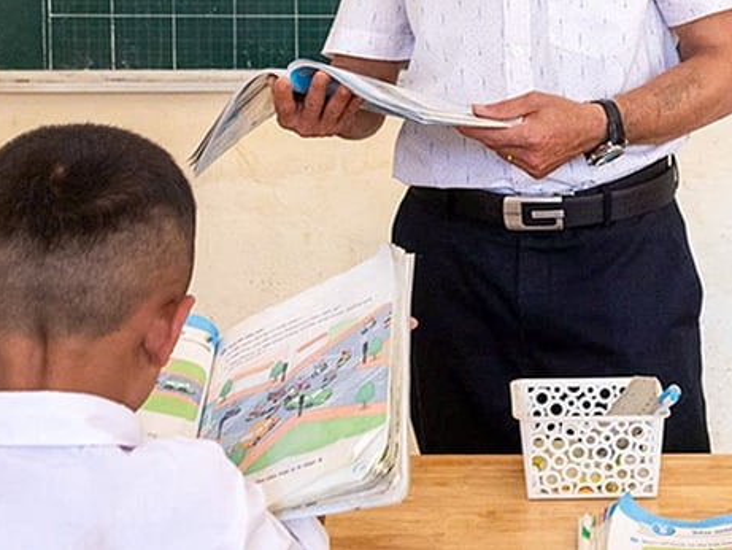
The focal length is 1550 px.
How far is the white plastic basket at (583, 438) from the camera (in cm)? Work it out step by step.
Edges: (510, 396), (677, 396)
Actual size ≈ 16.3 cm
Size in pixels = 677 − 510 = 167 px
Depth = focal length × actual size / size in pixels = 1550 × 16.3 / 167 = 151.3 cm
